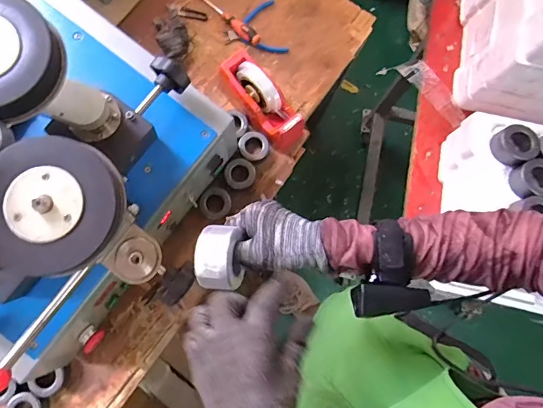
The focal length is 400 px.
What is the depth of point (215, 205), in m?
0.772
